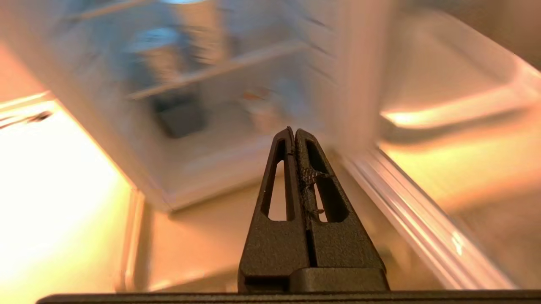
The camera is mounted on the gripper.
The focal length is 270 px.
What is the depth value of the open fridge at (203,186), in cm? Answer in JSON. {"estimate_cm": 47.6}
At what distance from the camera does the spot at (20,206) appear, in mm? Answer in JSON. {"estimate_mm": 590}
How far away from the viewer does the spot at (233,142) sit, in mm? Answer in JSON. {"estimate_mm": 528}
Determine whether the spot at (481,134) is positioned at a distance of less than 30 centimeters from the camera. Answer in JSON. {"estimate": false}
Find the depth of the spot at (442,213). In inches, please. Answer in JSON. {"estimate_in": 14.0}
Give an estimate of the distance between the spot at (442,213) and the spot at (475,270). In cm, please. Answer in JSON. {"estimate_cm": 7.3}
